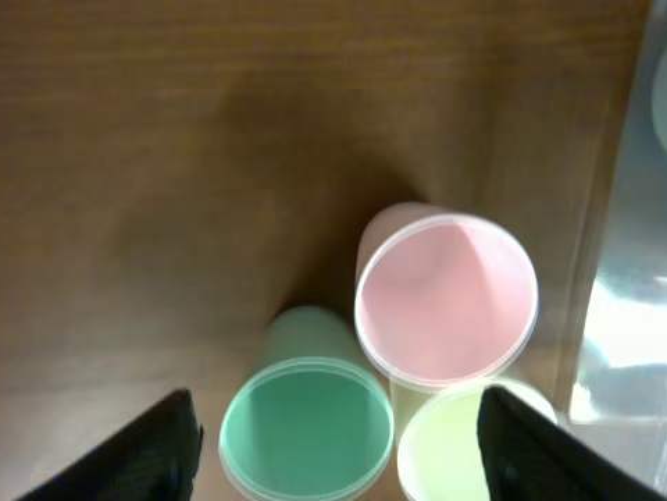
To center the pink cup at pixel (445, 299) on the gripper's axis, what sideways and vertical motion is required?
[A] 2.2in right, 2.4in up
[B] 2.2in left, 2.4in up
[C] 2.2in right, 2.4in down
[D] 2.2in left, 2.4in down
[C]
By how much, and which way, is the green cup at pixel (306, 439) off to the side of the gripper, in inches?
0.7in left
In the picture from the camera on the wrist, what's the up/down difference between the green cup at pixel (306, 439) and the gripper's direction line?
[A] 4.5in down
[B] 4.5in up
[A]
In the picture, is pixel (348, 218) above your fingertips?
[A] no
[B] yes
[B]
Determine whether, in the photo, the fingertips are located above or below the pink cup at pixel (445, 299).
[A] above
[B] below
[B]
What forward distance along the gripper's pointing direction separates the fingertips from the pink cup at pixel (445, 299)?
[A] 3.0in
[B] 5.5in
[B]
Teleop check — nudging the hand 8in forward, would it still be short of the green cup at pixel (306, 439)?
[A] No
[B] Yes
[A]
